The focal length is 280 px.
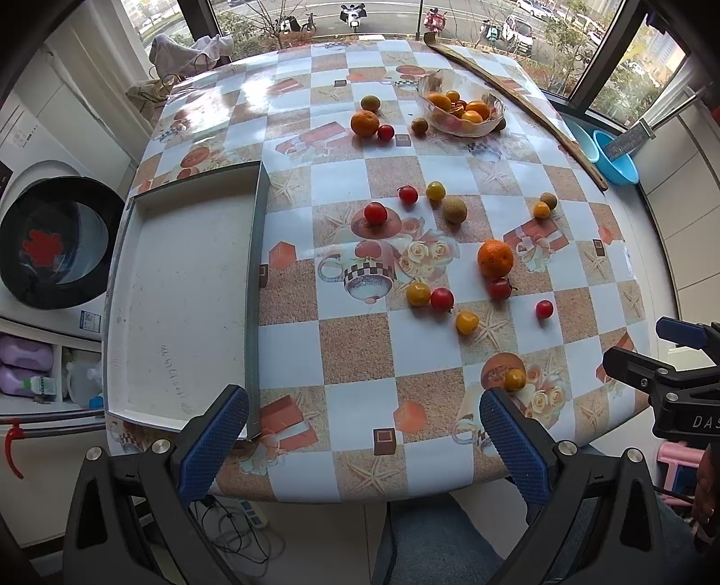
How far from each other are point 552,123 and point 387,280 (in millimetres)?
475

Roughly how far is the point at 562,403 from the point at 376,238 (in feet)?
0.901

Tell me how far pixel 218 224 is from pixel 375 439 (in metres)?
0.283

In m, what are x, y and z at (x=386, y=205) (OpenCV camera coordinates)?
(0.026, -0.113, 0.291)

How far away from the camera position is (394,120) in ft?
1.079

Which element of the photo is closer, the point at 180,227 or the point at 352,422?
the point at 352,422

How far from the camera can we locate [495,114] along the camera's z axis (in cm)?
29.9

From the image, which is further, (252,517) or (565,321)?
(252,517)

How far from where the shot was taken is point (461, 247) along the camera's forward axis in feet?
0.918

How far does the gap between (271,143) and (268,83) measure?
193mm

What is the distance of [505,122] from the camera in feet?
1.077

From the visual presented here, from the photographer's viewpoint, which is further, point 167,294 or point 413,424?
point 167,294

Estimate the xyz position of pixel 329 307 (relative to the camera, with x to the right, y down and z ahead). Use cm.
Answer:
(-3.1, 0.0, 26.3)

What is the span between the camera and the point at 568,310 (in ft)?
0.868

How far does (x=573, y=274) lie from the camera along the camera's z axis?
276 mm

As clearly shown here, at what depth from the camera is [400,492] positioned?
0.215 metres

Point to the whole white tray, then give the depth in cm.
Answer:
(179, 292), 25.8 cm

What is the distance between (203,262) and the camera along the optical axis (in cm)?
26.8
